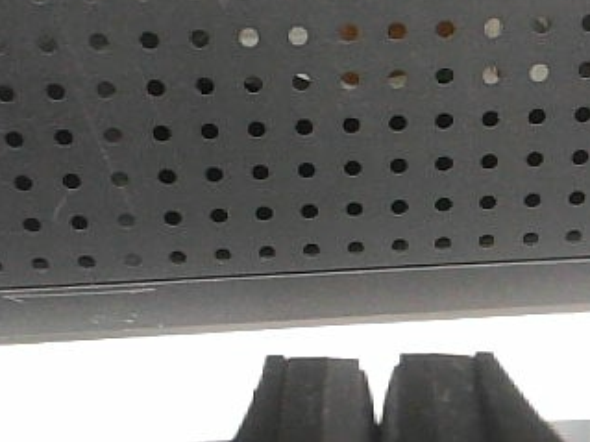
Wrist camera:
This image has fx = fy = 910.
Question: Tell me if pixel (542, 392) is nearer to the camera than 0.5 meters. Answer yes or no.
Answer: Yes.

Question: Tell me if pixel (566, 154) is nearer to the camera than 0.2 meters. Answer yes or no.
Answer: No.

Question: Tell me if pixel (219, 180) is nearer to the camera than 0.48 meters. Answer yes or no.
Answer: Yes.

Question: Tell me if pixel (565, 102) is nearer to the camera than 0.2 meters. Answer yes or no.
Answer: No.

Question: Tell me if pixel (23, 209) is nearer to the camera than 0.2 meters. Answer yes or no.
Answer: No.

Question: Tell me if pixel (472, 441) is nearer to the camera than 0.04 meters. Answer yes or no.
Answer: No.

